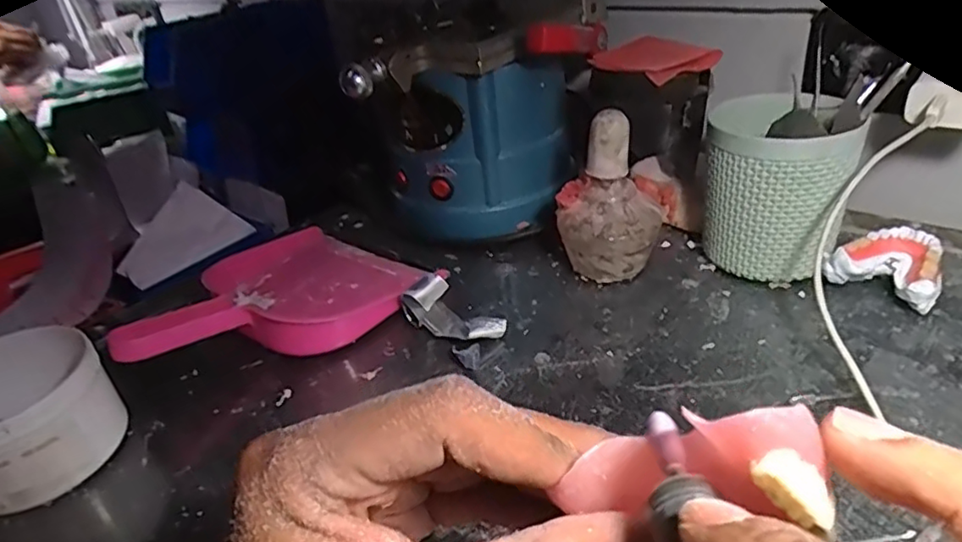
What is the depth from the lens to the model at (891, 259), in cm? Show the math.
Edges: (824, 254), (939, 294)
Real size across the line of sight ≈ 8.1 cm
Apparent size = √((939 − 824)² + (294 − 254)²) = 122 px
Focal length ≈ 610 px
Distance from the camera = focal length × real size ÷ apparent size = 610 × 8.1 ÷ 122 = 40.5 cm
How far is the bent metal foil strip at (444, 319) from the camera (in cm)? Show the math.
Edges: (414, 283), (497, 339)
Real size across the line of sight ≈ 6.9 cm
Apparent size = √((497 − 414)² + (339 − 283)²) = 100 px
Distance from the camera = focal length × real size ÷ apparent size = 610 × 6.9 ÷ 100 = 42.1 cm
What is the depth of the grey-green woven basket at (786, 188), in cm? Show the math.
Edges: (785, 93), (785, 283)
Real size across the line of sight ≈ 13.4 cm
Apparent size = 283 − 93 = 190 px
Distance from the camera = focal length × real size ÷ apparent size = 610 × 13.4 ÷ 190 = 43.0 cm
